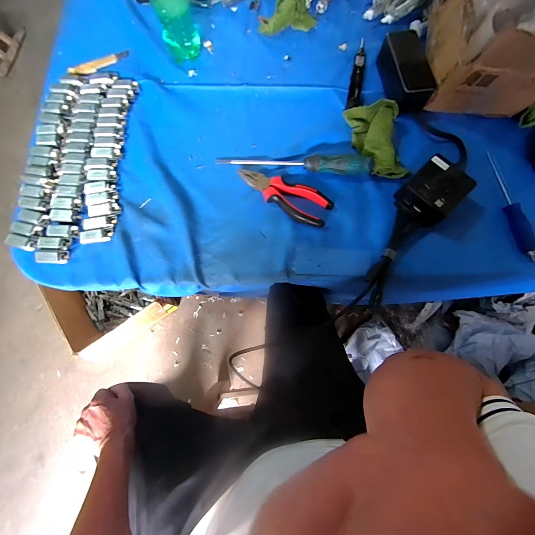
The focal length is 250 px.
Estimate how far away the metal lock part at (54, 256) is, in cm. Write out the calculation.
Edges: (34, 256), (69, 257)
Physical size across the line of sight ≈ 5.2 cm
Apparent size = √((69 − 34)² + (257 − 256)²) = 35 px
Distance = focal length × physical size ÷ apparent size = 250 × 5.2 ÷ 35 = 37.1 cm
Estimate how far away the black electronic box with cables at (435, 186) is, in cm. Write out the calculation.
Edges: (459, 166), (407, 218)
Physical size across the line of sight ≈ 11.0 cm
Apparent size = √((459 − 407)² + (218 − 166)²) = 74 px
Distance = focal length × physical size ÷ apparent size = 250 × 11.0 ÷ 74 = 37.2 cm
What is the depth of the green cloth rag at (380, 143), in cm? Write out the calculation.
Edges: (375, 102), (396, 179)
Physical size across the line of sight ≈ 13.1 cm
Apparent size = √((396 − 375)² + (179 − 102)²) = 80 px
Distance = focal length × physical size ÷ apparent size = 250 × 13.1 ÷ 80 = 40.9 cm
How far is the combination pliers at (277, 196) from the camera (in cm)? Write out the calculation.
Edges: (245, 169), (327, 210)
Physical size across the line of sight ≈ 14.4 cm
Apparent size = √((327 − 245)² + (210 − 169)²) = 92 px
Distance = focal length × physical size ÷ apparent size = 250 × 14.4 ÷ 92 = 39.1 cm
